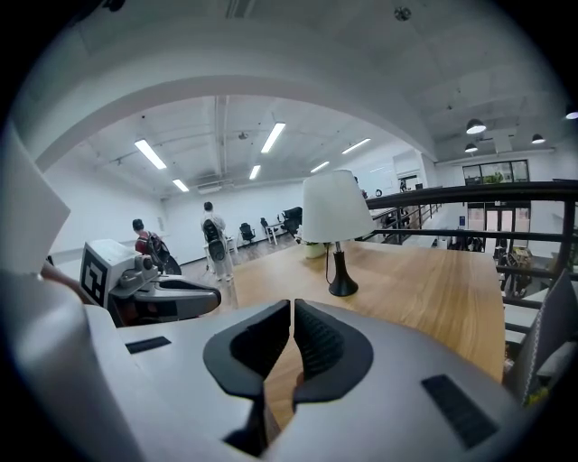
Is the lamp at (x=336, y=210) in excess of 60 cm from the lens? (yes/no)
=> No.
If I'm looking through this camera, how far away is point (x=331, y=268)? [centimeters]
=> 62.2 cm.
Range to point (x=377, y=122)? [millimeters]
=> 1612 mm.
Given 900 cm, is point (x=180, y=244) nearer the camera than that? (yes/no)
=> Yes.
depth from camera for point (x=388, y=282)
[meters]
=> 0.394 m.
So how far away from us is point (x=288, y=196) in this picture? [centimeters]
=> 635.8 cm.
